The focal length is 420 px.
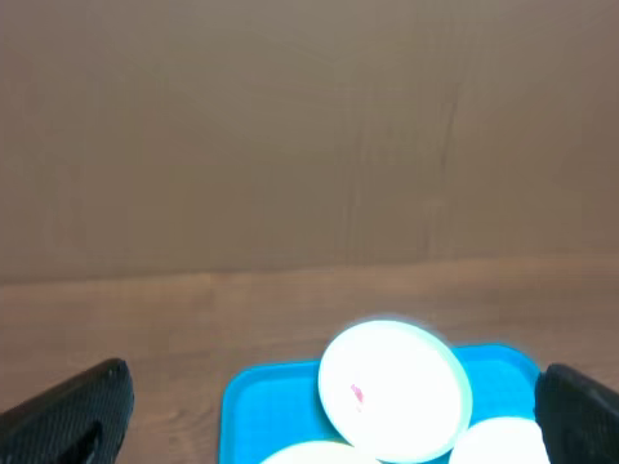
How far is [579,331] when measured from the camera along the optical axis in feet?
2.032

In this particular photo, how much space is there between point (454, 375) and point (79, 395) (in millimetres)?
520

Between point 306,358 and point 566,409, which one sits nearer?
point 566,409

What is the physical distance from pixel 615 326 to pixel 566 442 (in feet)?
2.317

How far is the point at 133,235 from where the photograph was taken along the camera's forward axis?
2.201ft

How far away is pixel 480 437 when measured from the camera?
464mm

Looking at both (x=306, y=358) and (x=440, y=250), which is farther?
(x=440, y=250)

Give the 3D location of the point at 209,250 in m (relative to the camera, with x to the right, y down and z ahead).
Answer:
(-0.163, 0.031, 0.701)

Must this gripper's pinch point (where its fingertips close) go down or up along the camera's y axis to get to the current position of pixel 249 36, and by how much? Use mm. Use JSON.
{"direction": "up", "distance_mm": 279}

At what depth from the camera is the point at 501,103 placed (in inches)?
24.05

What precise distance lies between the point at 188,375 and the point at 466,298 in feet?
1.442

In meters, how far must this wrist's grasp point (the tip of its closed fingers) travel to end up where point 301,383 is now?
0.470

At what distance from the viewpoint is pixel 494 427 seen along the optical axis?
1.551ft

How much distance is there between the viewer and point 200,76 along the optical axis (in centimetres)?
55.0

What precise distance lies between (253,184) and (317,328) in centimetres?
23.6

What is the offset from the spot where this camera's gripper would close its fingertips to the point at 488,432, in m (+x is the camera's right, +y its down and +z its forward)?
(0.202, 0.198, 0.373)

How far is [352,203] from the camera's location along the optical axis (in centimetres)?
68.0

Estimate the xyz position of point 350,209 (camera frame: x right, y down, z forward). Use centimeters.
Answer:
(6.8, -3.7, 68.8)

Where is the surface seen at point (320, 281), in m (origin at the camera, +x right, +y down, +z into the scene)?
(0.019, 0.083, 0.702)

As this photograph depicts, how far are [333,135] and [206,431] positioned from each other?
419mm

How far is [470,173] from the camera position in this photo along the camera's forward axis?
2.207 feet

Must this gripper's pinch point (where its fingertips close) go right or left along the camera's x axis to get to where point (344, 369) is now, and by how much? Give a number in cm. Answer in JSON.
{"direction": "right", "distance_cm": 4.1}

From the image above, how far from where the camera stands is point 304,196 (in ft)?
2.182

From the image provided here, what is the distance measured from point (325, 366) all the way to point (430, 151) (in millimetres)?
360

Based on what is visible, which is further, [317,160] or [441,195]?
[441,195]

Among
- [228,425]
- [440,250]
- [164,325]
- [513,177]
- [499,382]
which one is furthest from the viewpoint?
[440,250]

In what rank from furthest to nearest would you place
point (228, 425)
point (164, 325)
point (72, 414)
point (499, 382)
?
point (164, 325) → point (499, 382) → point (228, 425) → point (72, 414)
